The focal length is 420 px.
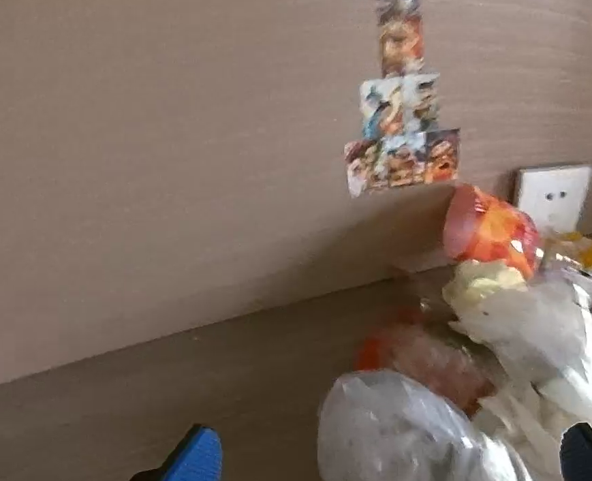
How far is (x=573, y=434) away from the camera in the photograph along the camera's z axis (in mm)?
81

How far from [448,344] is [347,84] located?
0.554ft

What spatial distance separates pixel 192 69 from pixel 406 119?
0.457 ft

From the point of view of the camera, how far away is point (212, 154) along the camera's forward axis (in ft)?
0.83

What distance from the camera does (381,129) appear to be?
0.27m

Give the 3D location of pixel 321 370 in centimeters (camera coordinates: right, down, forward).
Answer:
(1.6, 8.4, 26.2)

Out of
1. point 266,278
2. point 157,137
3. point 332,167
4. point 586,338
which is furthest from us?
point 266,278

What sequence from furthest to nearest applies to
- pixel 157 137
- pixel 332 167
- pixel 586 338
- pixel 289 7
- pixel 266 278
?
pixel 266 278
pixel 332 167
pixel 157 137
pixel 289 7
pixel 586 338

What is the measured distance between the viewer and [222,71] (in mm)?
227

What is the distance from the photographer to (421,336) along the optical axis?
0.764 ft

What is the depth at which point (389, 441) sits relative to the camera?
162 millimetres

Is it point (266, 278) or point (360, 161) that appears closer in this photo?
point (360, 161)

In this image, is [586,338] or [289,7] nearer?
[586,338]

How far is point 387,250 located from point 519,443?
7.20 inches

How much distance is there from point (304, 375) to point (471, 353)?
4.20 inches

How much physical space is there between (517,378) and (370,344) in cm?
9.3

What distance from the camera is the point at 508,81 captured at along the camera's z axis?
26.0cm

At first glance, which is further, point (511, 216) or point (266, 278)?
point (266, 278)

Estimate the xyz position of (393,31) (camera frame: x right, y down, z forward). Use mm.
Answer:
(52, -131, 232)

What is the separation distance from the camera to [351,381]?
185mm

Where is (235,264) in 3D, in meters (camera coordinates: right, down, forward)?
(-0.043, 0.016, 0.295)

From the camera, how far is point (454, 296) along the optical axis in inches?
9.87

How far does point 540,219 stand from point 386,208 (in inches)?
5.69
